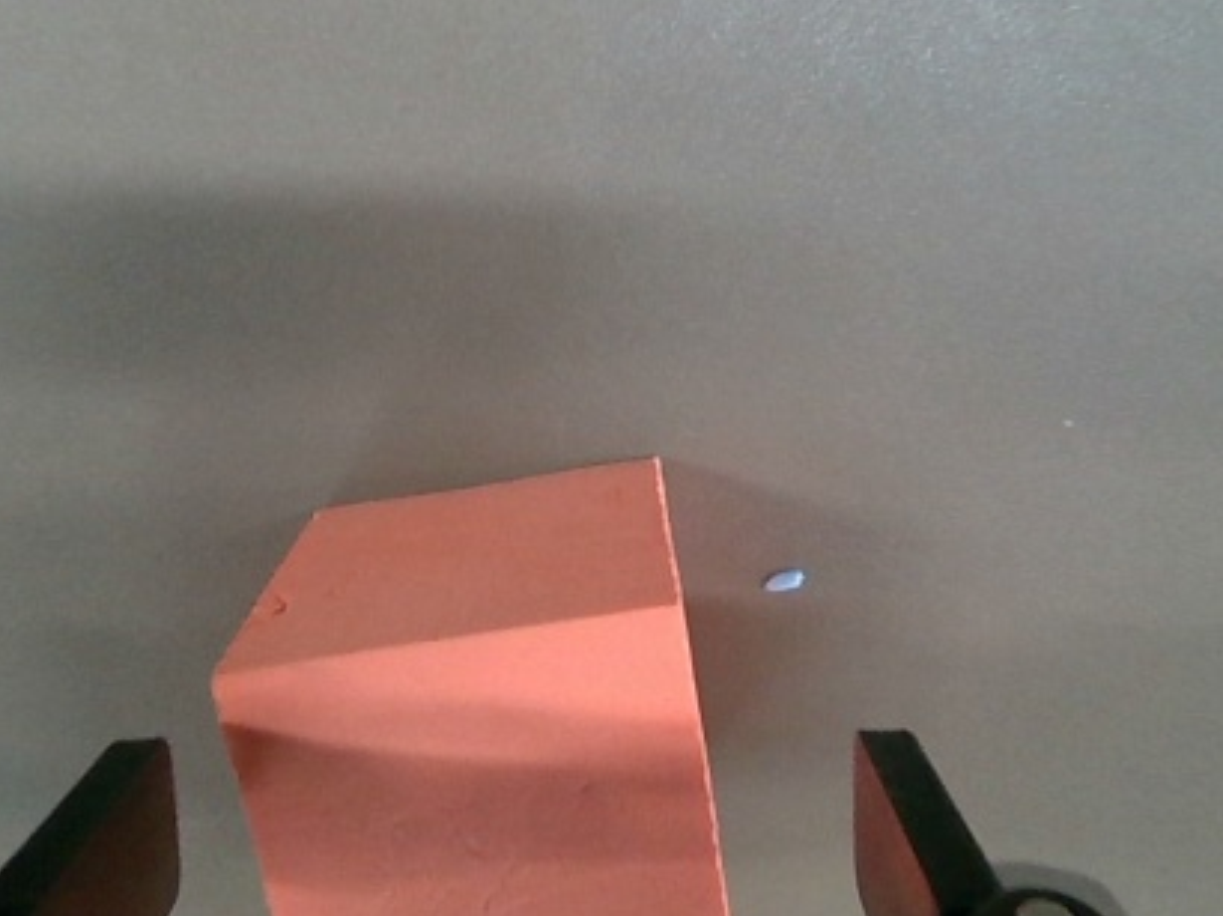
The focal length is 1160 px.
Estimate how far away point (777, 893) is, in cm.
21.6
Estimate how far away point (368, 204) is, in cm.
19.0
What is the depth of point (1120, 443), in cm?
19.8
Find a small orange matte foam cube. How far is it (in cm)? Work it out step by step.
Location: (454, 690)
Opposite edges: (246, 799), (700, 728)
Size in pixels = √((700 − 246)² + (799 − 728)²) = 460 px
Actual size ≈ 5.9 cm
Depth = focal length × actual size ÷ size in pixels = 1160 × 5.9 ÷ 460 = 14.9 cm
